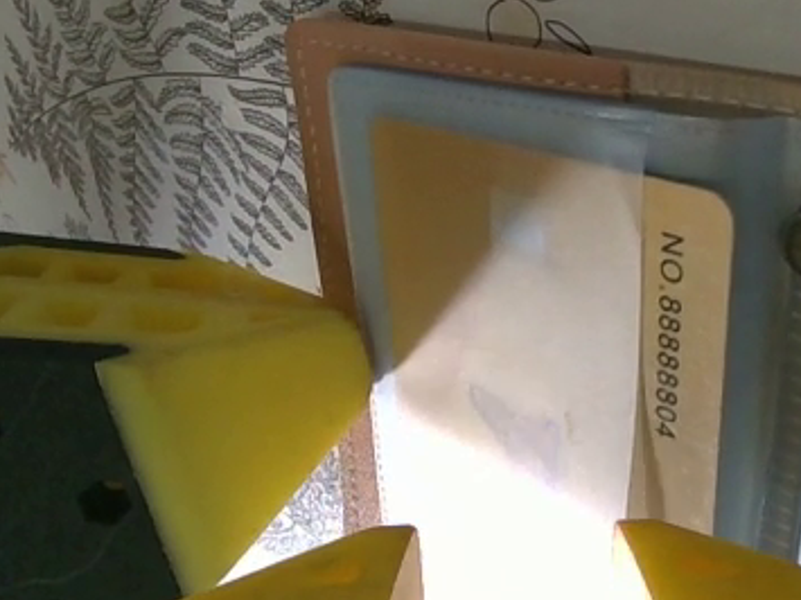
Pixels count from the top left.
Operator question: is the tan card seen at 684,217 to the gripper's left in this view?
nope

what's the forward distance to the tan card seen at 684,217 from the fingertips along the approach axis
about 0.015 m

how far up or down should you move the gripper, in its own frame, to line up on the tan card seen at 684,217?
up: 0.033 m

